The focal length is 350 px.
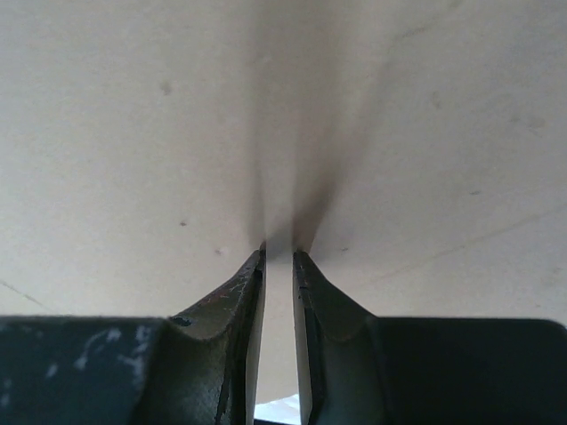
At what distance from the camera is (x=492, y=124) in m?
0.111

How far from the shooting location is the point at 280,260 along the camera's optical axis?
0.156 metres

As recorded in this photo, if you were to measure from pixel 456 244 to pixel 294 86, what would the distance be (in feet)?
0.302

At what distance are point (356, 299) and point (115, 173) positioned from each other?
12.0 centimetres

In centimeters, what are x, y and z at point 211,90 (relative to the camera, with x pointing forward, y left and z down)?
(11.0, 2.3, -3.9)

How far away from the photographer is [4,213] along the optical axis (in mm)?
148

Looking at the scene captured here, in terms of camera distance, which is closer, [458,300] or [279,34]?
[279,34]

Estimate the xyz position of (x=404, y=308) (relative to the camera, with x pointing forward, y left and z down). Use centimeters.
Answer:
(17.1, -6.0, 4.8)

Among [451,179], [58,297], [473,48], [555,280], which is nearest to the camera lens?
[473,48]

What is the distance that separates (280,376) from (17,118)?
19.2 centimetres

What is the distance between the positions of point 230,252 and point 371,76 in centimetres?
9.2

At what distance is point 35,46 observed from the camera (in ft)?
0.344

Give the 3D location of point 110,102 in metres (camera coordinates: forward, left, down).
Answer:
(0.114, 0.057, -0.036)

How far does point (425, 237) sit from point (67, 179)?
0.144 m

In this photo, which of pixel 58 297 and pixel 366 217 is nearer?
pixel 366 217

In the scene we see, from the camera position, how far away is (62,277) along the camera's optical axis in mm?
173

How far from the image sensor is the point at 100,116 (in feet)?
0.386

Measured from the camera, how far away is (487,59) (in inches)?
3.91

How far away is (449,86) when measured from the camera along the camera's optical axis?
0.105m

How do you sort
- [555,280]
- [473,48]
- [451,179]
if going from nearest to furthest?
[473,48] < [451,179] < [555,280]

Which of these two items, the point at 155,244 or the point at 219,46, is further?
the point at 155,244

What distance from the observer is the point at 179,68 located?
0.106 meters

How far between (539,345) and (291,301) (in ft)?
0.484
